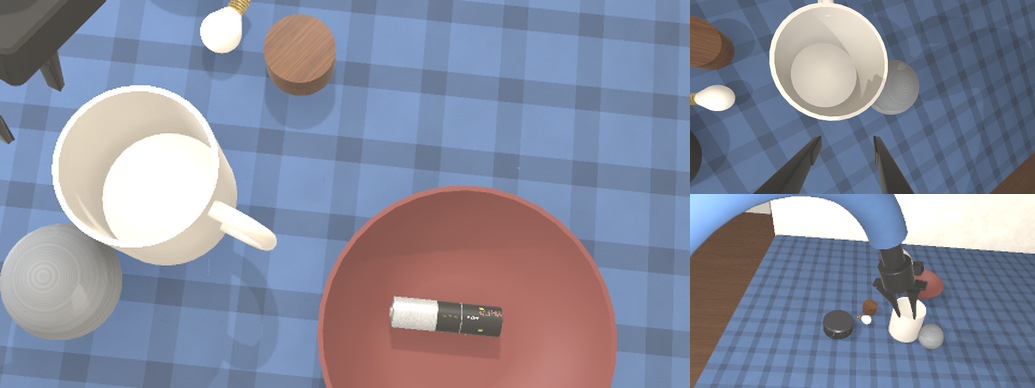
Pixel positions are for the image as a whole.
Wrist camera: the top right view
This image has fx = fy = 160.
Prompt: Is moving up or moving down in the wrist cam view what aims the gripper at the bulb?
Response: Up

Prompt: Is moving up or moving down in the wrist cam view what aims the gripper at the ball?
Response: Up

Prompt: Is moving up or moving down in the wrist cam view what aims the gripper at the mug?
Response: Up

